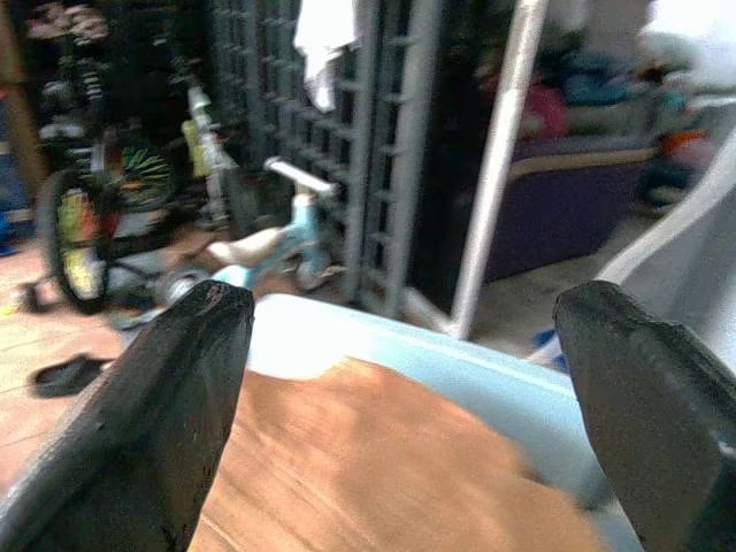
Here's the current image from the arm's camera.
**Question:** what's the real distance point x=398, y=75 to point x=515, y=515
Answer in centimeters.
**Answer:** 102.5

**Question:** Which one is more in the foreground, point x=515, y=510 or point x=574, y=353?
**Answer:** point x=574, y=353

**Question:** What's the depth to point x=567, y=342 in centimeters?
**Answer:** 9.9

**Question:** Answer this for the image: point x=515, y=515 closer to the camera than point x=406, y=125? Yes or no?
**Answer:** Yes.

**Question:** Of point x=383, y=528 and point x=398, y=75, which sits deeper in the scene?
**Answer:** point x=398, y=75

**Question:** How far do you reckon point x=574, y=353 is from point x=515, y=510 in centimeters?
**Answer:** 21.0

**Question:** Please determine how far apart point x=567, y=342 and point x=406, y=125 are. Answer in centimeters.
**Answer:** 104.0

